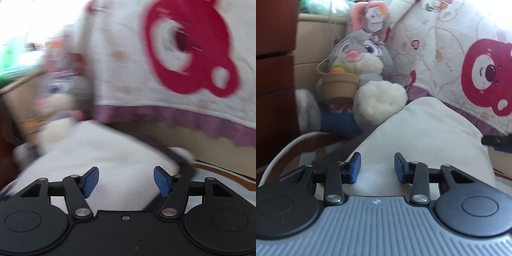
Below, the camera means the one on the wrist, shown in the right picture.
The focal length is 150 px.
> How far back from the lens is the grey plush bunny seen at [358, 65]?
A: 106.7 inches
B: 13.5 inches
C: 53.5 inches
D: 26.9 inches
B
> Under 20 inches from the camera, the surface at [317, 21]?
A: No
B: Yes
B
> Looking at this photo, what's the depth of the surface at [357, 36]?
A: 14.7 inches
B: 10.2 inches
A
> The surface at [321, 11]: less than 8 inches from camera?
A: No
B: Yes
A
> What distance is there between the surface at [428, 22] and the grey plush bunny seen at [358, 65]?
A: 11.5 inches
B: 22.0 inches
A
